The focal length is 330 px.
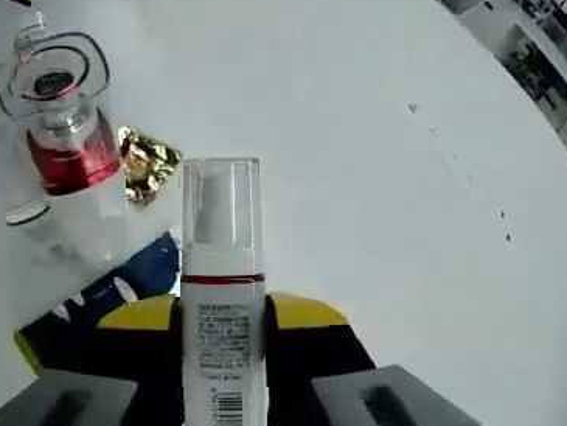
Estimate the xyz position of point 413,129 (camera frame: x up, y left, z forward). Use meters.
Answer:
(0.100, -0.174, 0.397)

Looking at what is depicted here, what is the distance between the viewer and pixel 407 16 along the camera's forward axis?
602 mm

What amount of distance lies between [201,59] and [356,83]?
203 millimetres

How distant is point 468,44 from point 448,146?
49.9 centimetres

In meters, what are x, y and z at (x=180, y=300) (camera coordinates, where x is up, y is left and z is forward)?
(-0.031, 0.033, 0.106)

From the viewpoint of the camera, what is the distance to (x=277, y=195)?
28.5 cm

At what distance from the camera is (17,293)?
0.569 ft

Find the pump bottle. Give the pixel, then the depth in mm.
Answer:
(219, 305), 105 mm

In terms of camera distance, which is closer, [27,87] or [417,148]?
[27,87]

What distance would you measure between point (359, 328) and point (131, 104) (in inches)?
11.25

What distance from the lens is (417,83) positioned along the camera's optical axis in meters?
0.46

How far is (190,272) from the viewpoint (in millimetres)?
106

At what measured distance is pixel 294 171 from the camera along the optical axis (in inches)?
11.89

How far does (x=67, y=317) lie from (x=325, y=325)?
0.18 meters

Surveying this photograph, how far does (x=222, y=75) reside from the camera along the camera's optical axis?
32.8 centimetres

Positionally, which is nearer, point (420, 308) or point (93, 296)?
point (93, 296)

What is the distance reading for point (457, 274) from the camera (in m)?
0.32

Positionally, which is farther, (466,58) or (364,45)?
(466,58)
